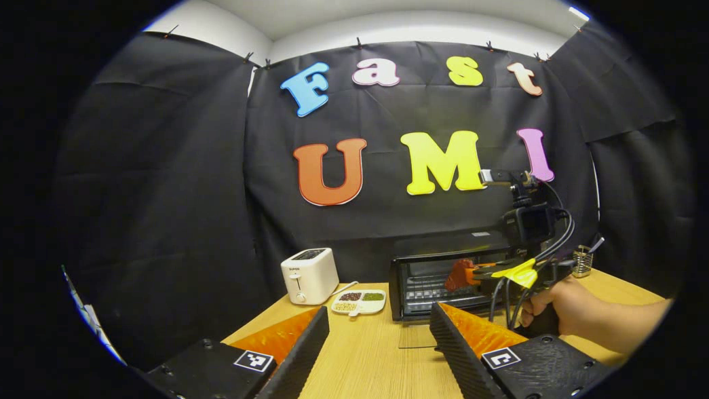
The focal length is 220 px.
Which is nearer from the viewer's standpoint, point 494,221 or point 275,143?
point 494,221

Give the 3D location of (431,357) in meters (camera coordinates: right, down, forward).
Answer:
(0.135, 0.334, 0.282)

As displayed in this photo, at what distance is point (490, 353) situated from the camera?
53 mm

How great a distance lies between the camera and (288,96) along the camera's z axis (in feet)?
2.964

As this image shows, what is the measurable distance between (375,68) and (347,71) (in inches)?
5.29

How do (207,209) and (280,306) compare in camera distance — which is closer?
(280,306)

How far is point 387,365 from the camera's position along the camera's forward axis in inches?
11.10

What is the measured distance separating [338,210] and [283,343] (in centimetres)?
74.4

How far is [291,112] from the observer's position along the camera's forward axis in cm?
90.0

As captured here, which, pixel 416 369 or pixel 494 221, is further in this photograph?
pixel 494 221

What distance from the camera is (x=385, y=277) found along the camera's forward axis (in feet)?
2.529

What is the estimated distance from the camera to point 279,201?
0.851 m

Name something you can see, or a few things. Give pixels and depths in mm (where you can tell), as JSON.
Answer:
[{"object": "white toaster", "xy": [308, 275], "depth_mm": 564}, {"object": "food", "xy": [457, 273]}, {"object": "oven", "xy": [416, 286], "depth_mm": 546}, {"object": "wooden table", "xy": [369, 381]}]

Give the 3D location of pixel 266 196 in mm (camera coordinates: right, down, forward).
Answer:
(-364, -19, 848)

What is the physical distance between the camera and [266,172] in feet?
2.770

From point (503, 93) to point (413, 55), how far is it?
0.481m

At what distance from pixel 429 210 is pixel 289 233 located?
0.563 meters

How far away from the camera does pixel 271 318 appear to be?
487mm
